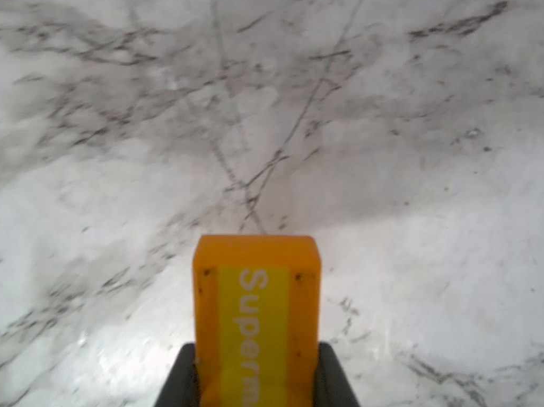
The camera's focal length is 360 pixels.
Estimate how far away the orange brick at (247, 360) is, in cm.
7.7
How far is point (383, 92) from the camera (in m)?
0.117
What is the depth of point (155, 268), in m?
0.130
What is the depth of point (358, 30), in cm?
11.4
